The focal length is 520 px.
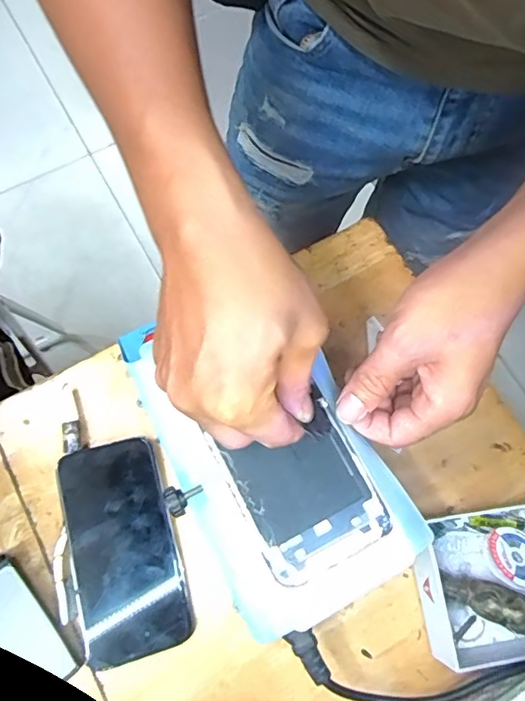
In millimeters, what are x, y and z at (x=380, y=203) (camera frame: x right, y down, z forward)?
(158, -196, 699)

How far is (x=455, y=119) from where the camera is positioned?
46.8 cm

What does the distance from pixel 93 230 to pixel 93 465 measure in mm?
977

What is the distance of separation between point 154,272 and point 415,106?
84.5cm

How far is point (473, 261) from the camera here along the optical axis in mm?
276

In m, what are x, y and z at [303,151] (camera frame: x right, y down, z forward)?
(0.043, -0.211, 0.556)

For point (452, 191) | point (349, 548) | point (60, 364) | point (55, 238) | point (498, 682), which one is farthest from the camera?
point (55, 238)

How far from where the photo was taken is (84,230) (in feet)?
4.183

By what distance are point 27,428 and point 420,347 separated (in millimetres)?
332

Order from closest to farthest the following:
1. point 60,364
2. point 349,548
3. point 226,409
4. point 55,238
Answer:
1. point 226,409
2. point 349,548
3. point 60,364
4. point 55,238

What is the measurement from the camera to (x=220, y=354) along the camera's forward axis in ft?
0.762

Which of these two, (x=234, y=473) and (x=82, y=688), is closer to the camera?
(x=234, y=473)

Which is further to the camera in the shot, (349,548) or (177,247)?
(349,548)

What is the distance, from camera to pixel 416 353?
0.286 metres

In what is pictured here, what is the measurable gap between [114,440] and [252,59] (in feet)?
1.292

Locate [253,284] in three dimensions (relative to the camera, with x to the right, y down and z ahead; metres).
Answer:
(-0.004, -0.030, 0.233)

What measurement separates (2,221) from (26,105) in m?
0.339

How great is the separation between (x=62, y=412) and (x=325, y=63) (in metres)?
0.384

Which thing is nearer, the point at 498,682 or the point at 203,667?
the point at 498,682

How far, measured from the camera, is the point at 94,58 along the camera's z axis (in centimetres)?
24.6

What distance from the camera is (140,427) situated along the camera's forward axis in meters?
0.443

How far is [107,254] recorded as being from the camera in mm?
1255

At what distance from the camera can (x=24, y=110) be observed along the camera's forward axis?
1.354 meters
